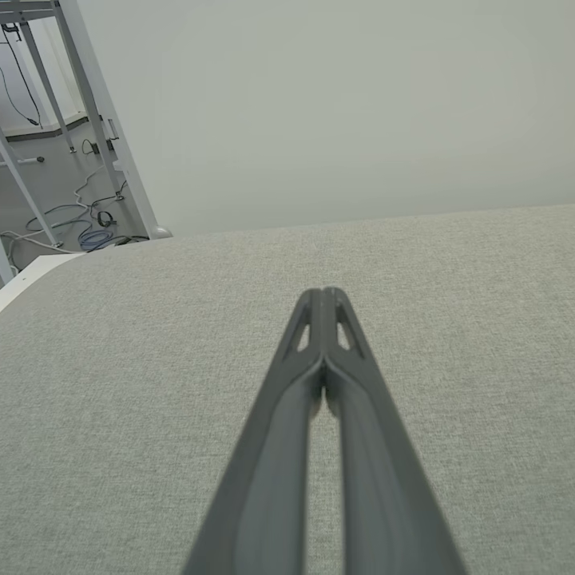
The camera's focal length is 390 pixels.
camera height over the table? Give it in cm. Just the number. 22.3
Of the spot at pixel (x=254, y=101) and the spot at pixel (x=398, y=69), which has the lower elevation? spot at pixel (x=254, y=101)
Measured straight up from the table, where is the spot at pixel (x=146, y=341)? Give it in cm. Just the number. 0.0
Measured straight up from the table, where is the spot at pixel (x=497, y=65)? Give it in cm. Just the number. 10.1
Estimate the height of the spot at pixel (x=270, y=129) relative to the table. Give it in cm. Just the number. 3.9
